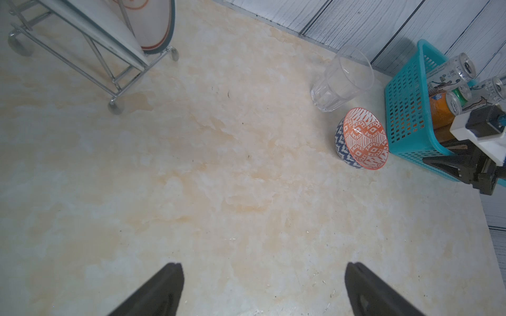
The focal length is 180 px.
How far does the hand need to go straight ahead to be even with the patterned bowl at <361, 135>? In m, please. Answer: The patterned bowl at <361, 135> is 0.281 metres ahead.
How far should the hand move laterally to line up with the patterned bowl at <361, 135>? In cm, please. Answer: 20.7 centimetres to the right, roughly.
